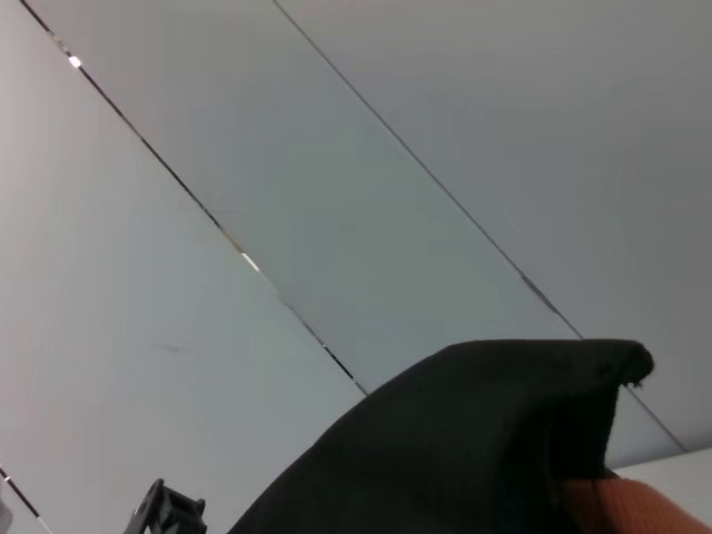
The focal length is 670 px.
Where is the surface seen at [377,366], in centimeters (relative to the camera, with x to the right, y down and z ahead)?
(1.7, 11.9, 81.6)

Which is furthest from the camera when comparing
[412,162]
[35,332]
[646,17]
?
[35,332]

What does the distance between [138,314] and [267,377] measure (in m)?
0.182

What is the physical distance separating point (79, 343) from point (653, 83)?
2.253 ft

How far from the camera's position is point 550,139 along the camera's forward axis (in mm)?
547

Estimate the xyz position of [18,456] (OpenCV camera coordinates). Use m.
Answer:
(-0.390, 0.213, 0.767)

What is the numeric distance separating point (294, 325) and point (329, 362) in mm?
69

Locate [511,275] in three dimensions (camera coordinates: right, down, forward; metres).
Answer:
(0.140, 0.006, 0.639)

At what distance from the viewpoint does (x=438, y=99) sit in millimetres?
593

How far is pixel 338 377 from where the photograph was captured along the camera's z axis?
2.992ft

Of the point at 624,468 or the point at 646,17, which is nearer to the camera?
the point at 646,17

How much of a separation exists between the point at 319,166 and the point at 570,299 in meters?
0.293

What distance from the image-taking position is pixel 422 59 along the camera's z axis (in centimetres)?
58.2

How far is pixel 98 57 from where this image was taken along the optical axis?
844mm

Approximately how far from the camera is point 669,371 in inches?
23.15

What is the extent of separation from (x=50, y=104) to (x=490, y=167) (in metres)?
0.593

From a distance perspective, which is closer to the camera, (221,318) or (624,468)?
(624,468)

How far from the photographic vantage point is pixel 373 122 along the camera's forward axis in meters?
0.651

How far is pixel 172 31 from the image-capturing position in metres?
0.753

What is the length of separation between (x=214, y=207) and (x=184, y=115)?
12.1cm

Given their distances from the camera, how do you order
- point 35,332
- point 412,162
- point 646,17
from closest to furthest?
point 646,17, point 412,162, point 35,332

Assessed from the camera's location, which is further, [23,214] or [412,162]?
[23,214]

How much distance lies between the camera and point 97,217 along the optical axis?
87.1cm
